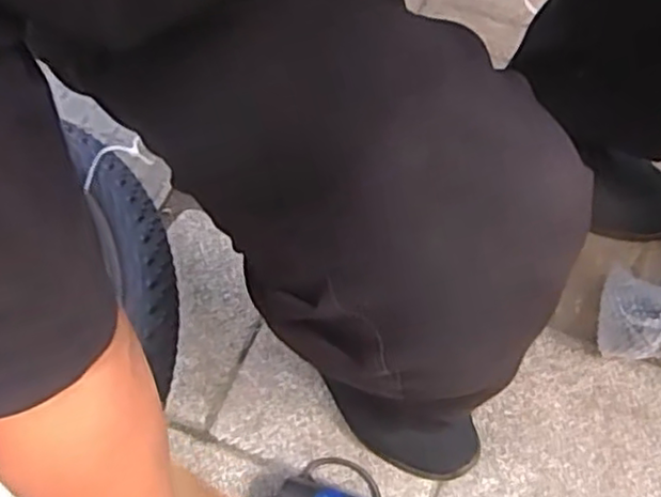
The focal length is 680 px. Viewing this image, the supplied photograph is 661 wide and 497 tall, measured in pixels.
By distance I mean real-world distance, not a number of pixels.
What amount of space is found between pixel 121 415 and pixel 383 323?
190 millimetres

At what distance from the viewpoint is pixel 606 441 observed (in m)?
0.641

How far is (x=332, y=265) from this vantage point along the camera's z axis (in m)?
0.276

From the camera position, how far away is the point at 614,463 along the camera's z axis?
0.629 meters

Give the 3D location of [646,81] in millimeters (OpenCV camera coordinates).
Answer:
(277, -141, 592)

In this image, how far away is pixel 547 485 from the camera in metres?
0.631

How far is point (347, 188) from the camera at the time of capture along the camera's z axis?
0.271 metres

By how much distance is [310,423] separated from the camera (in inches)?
27.90

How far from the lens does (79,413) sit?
1.188ft

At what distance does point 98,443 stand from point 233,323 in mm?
421

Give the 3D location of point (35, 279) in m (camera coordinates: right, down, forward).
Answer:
(-0.110, 0.015, 0.279)

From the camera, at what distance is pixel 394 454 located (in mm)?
650

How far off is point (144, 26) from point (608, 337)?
0.535m

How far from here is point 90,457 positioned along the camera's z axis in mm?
371

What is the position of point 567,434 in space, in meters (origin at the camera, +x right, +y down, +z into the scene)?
(0.245, 0.191, 0.653)

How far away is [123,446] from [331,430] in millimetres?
344
